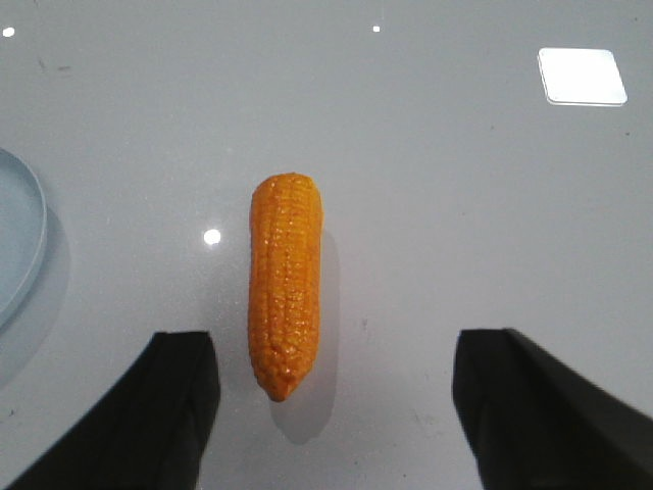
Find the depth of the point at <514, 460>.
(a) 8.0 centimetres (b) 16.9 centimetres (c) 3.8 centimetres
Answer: (a)
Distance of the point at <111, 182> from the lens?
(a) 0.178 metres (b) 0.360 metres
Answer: (b)
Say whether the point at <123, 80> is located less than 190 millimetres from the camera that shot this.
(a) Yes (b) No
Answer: (b)
